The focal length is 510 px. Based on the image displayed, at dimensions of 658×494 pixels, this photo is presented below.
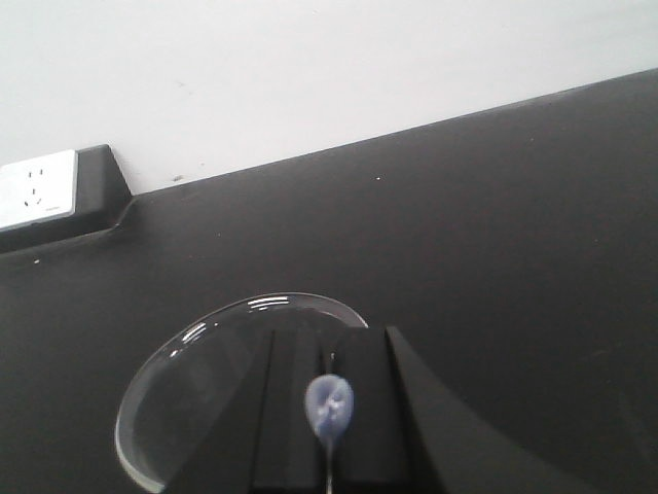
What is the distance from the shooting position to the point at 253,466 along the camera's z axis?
0.236 feet

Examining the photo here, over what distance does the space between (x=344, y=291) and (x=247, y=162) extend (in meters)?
0.311

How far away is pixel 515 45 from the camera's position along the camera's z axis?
567 mm

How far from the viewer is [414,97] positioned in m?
0.582

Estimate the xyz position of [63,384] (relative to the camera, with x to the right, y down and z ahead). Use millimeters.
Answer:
(-162, 94, 313)

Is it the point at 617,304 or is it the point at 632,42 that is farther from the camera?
the point at 632,42

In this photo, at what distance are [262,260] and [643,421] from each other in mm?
270

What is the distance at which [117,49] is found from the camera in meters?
0.535

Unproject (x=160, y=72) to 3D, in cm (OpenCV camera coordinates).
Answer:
(-18.0, -17.0, 54.9)

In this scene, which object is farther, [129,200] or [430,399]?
[129,200]

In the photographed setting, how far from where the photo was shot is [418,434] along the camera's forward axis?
0.251 feet

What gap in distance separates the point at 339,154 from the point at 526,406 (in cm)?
38.8

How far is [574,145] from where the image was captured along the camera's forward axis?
0.462 m

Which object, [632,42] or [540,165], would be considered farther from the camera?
[632,42]

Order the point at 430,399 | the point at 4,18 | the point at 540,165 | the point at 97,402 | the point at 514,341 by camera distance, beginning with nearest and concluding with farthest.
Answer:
the point at 430,399, the point at 514,341, the point at 97,402, the point at 540,165, the point at 4,18

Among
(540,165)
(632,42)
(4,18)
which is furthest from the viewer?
(632,42)

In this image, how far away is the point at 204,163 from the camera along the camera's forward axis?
599 millimetres

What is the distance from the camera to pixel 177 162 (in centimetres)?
59.5

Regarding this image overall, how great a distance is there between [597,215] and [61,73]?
0.525 meters

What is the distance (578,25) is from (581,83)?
0.214ft

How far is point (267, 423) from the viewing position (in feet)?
0.269

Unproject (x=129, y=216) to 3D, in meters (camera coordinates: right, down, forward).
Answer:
(-0.213, -0.015, 0.544)

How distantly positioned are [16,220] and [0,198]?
0.130 ft
